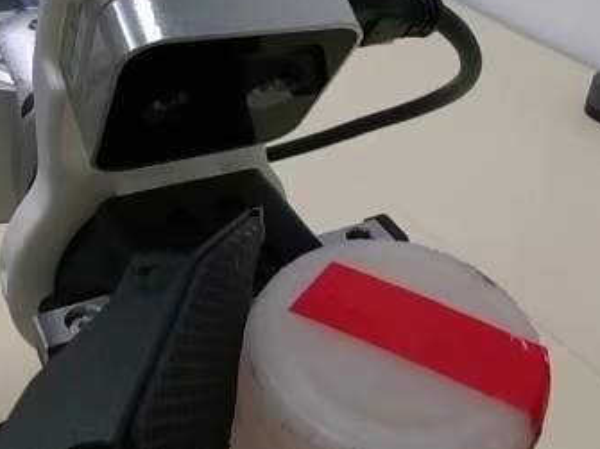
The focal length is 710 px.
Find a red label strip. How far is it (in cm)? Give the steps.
Position in the image: (398, 321)
Edge pixels: (317, 277), (549, 394)
Size in pixels = sqrt((549 - 317)**2 + (394 - 277)**2) = 260 px
Physical size ~ 3.6 cm
Distance = focal length * physical size / size in pixels = 710 * 3.6 / 260 = 9.8 cm
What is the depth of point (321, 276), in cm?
10.2
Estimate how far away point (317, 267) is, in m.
0.10
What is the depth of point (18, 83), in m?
0.19
